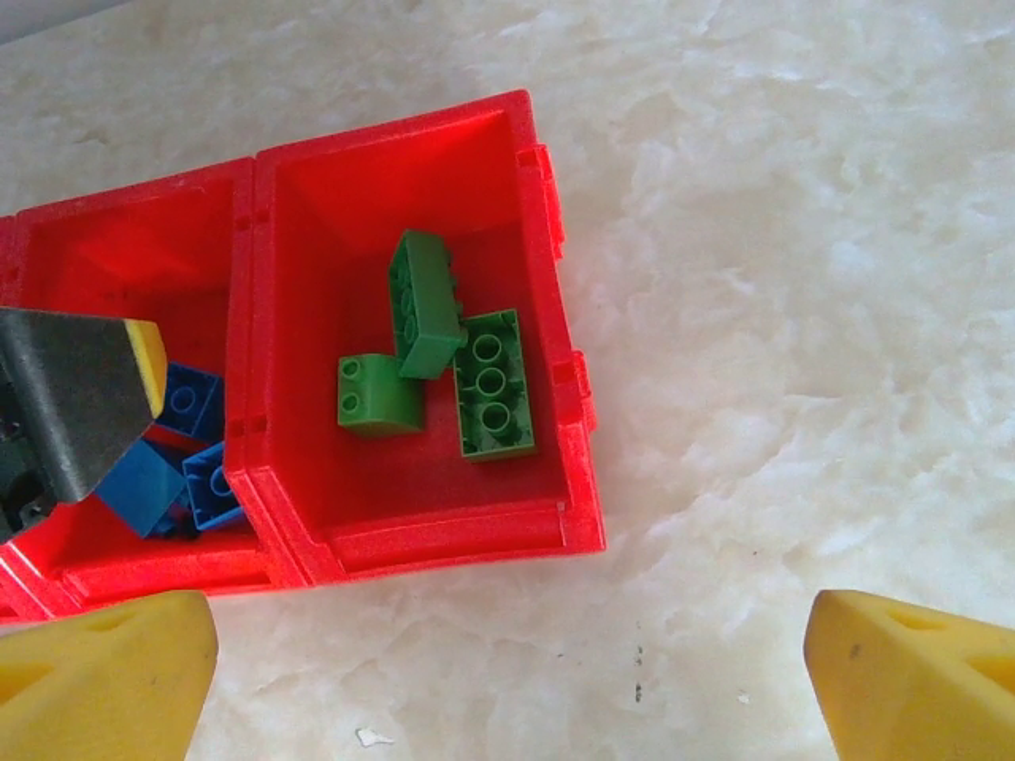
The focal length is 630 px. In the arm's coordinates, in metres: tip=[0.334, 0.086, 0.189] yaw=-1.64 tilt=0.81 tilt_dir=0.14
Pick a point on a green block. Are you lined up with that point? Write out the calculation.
Green block: at (492, 387)
Spot straight below the gripper: (603, 611)
Error right in the picture ≈ -0.043 m
Error up in the picture ≈ 0.095 m
Picture right, in the arm's axes = (cos(yaw), sin(yaw)) = (cos(-1.64), sin(-1.64)) = (-0.069, -0.998)
Picture up, in the arm's axes = (-sin(yaw), cos(yaw)) = (0.998, -0.069)
Move = error right × picture right + error up × picture up = -0.043 × (-0.069, -0.998) + 0.095 × (0.998, -0.069) = (0.098, 0.036) m
Target = tip + move = (0.334, 0.086) + (0.098, 0.036) = (0.432, 0.122) m
Length of the move = √(0.098² + 0.036²) = 0.104 m
Lined up (within 0.02 m)? 0.104 ≥ 0.02, so no
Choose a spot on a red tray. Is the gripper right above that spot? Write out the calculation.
Red tray: at (256, 260)
Spot straight below the gripper: (603, 611)
Error right in the picture ≈ -0.123 m
Error up in the picture ≈ 0.133 m
Picture right, in the arm's axes = (cos(yaw), sin(yaw)) = (cos(-1.64), sin(-1.64)) = (-0.069, -0.998)
Picture up, in the arm's axes = (-sin(yaw), cos(yaw)) = (0.998, -0.069)
Move = error right × picture right + error up × picture up = -0.123 × (-0.069, -0.998) + 0.133 × (0.998, -0.069) = (0.141, 0.114) m
Target = tip + move = (0.334, 0.086) + (0.141, 0.114) = (0.475, 0.200) m
Length of the move = √(0.141² + 0.114²) = 0.181 m
Lined up (within 0.02 m)? 0.181 ≥ 0.02, so no
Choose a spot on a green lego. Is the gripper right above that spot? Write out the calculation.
Green lego: at (378, 400)
Spot straight below the gripper: (603, 611)
Error right in the picture ≈ -0.090 m
Error up in the picture ≈ 0.088 m
Picture right, in the arm's axes = (cos(yaw), sin(yaw)) = (cos(-1.64), sin(-1.64)) = (-0.069, -0.998)
Picture up, in the arm's axes = (-sin(yaw), cos(yaw)) = (0.998, -0.069)
Move = error right × picture right + error up × picture up = -0.090 × (-0.069, -0.998) + 0.088 × (0.998, -0.069) = (0.094, 0.084) m
Target = tip + move = (0.334, 0.086) + (0.094, 0.084) = (0.428, 0.170) m
Length of the move = √(0.094² + 0.084²) = 0.126 m
Lined up (within 0.02 m)? 0.126 ≥ 0.02, so no
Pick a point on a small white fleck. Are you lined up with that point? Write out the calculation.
Small white fleck: at (368, 738)
Spot straight below the gripper: (603, 611)
Error right in the picture ≈ -0.100 m
Error up in the picture ≈ -0.051 m
Picture right, in the arm's axes = (cos(yaw), sin(yaw)) = (cos(-1.64), sin(-1.64)) = (-0.069, -0.998)
Picture up, in the arm's axes = (-sin(yaw), cos(yaw)) = (0.998, -0.069)
Move = error right × picture right + error up × picture up = -0.100 × (-0.069, -0.998) + (-0.051) × (0.998, -0.069) = (-0.044, 0.103) m
Target = tip + move = (0.334, 0.086) + (-0.044, 0.103) = (0.290, 0.189) m
Length of the move = √((-0.044)² + 0.103²) = 0.112 m
Lined up (within 0.02 m)? 0.112 ≥ 0.02, so no
